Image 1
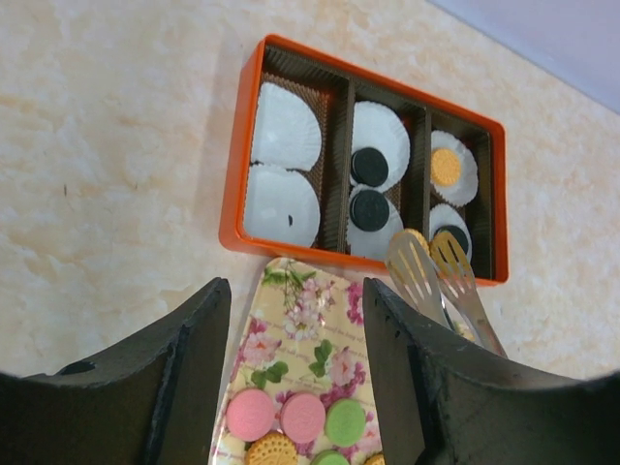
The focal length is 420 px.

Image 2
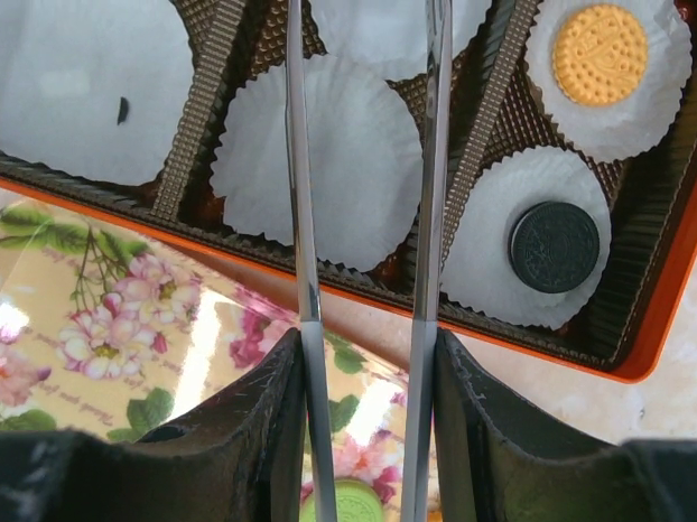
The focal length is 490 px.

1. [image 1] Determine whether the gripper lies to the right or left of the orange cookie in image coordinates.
left
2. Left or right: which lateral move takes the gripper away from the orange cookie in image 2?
left
